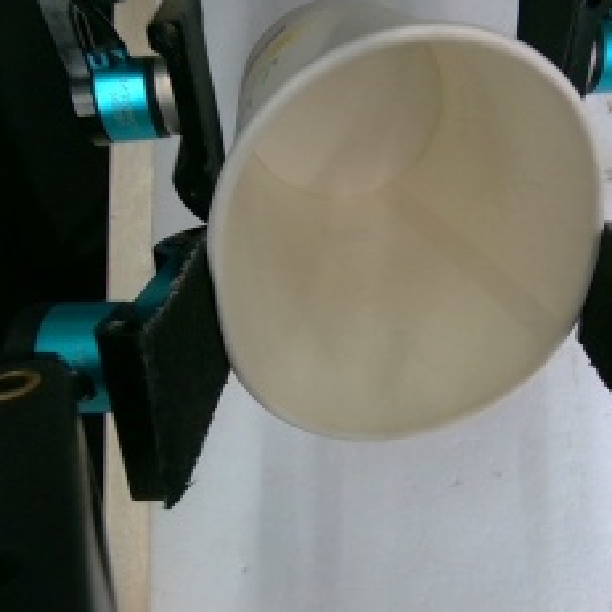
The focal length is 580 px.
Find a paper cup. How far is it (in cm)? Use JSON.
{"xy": [404, 231], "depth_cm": 13.9}
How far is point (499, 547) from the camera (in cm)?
18.8
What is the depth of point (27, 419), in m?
0.060
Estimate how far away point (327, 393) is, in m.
0.099
